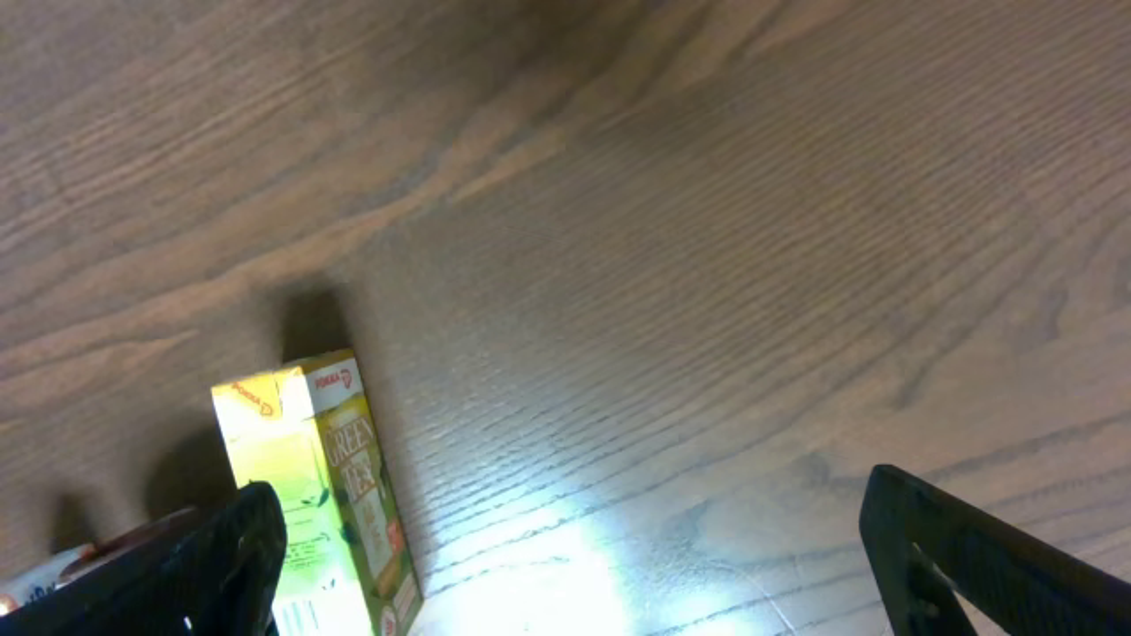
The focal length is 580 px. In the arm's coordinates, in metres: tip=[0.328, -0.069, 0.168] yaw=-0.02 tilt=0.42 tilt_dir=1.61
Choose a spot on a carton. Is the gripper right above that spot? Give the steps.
Carton: pixel (292, 412)
Going straight down, the gripper lands at: (571, 385)
Offset right in the image ≈ -0.107 m
Offset up in the image ≈ -0.004 m
Image right, in the arm's axes = (cos(yaw), sin(yaw)) = (cos(-0.02), sin(-0.02)) = (1.000, -0.020)
Image up, in the arm's axes = (-sin(yaw), cos(yaw)) = (0.020, 1.000)
Move = offset right × image right + offset up × image up = -0.107 × (1.000, -0.020) + (-0.004) × (0.020, 1.000) = (-0.107, -0.002) m
New position = tip + move = (0.328, -0.069) + (-0.107, -0.002) = (0.221, -0.071) m
Distance to move = √((-0.107)² + (-0.002)²) = 0.107 m
Lined up (within 0.02 m)? 0.107 ≥ 0.02, so no
